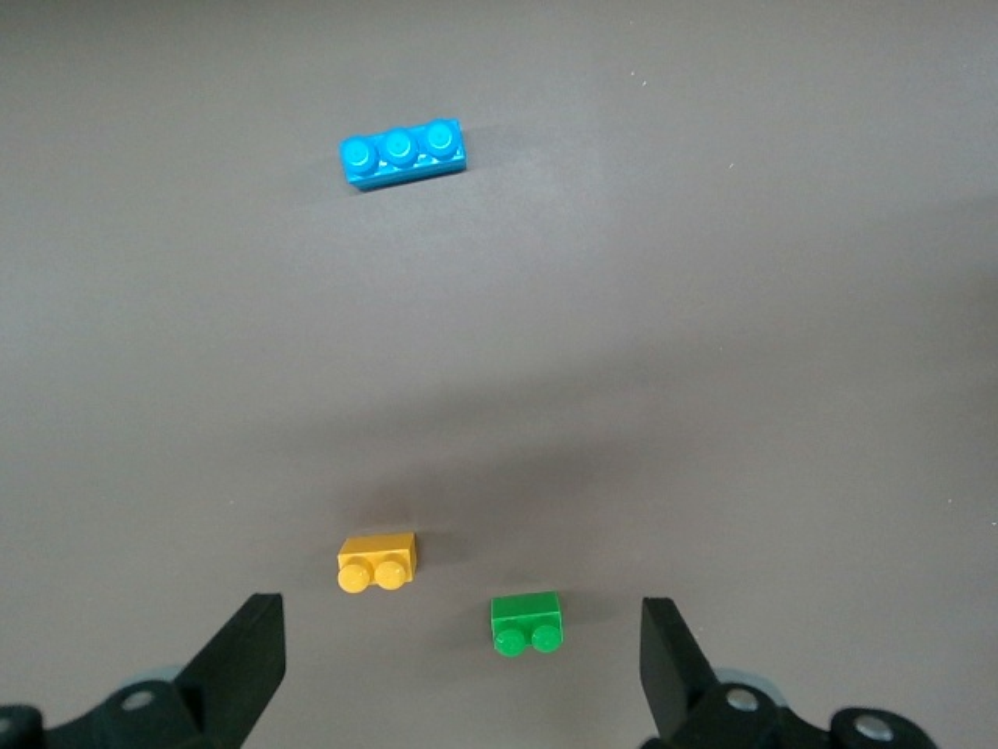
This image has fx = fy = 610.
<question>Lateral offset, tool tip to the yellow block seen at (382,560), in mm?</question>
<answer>95 mm to the left</answer>
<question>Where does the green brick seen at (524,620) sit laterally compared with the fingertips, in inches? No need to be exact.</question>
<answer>1 in to the right</answer>
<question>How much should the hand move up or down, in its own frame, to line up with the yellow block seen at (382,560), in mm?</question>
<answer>124 mm down</answer>
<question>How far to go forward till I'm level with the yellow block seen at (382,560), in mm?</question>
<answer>approximately 347 mm</answer>
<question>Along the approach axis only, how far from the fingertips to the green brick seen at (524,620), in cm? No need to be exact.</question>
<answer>approximately 36 cm</answer>
